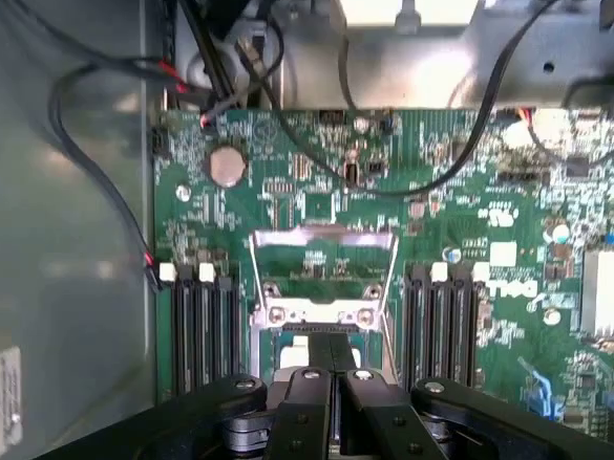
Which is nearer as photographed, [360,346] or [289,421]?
[289,421]

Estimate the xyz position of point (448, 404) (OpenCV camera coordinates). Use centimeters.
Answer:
(3.4, 4.2, 9.8)

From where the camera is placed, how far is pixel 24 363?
0.420ft

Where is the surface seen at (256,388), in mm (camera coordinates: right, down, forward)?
(-13, 40, 102)

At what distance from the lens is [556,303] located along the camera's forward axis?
219 millimetres

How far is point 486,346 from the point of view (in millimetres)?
222

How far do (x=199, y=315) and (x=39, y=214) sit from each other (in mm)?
107

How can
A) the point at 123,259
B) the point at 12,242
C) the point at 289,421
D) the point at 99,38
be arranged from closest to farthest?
the point at 289,421
the point at 12,242
the point at 99,38
the point at 123,259

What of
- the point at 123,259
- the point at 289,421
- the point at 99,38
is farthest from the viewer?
the point at 123,259

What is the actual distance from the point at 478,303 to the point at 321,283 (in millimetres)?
83

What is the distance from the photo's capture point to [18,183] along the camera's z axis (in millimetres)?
126

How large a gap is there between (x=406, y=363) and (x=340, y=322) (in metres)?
0.042

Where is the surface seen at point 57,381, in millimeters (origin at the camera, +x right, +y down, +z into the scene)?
(-90, 55, 145)

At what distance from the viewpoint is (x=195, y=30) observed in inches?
8.57

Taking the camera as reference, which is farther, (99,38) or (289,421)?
(99,38)

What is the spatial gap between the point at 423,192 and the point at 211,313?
13.0 centimetres

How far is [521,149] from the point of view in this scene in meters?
0.215

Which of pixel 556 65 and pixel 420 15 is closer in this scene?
pixel 420 15

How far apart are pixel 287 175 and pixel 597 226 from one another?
0.164 meters

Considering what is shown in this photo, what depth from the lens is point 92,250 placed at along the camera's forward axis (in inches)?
6.63

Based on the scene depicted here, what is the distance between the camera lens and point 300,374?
11.3 cm

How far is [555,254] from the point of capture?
0.215 metres

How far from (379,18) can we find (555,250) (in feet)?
0.508
